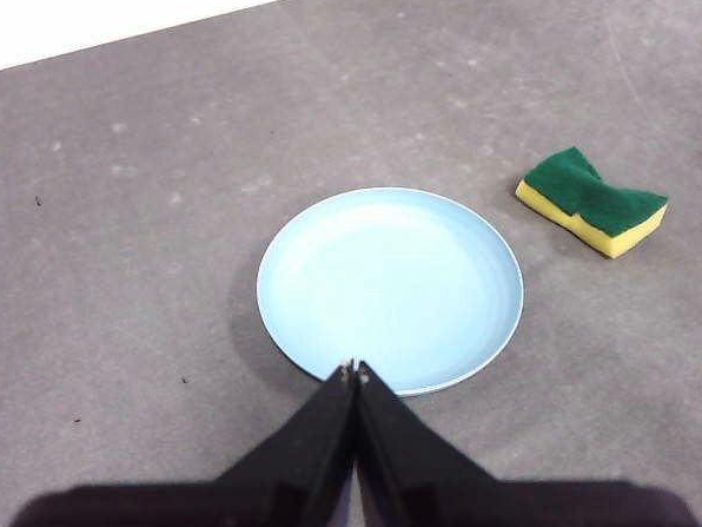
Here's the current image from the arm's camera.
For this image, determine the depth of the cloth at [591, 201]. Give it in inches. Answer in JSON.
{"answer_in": 17.6}
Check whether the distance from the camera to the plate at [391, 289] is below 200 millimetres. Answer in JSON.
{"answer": false}
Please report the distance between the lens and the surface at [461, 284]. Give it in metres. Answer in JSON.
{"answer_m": 0.424}
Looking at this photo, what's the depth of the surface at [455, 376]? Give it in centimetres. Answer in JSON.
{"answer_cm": 35.8}
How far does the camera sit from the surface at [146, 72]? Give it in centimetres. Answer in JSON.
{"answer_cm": 65.9}
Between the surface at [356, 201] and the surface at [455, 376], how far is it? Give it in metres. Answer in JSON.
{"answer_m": 0.185}
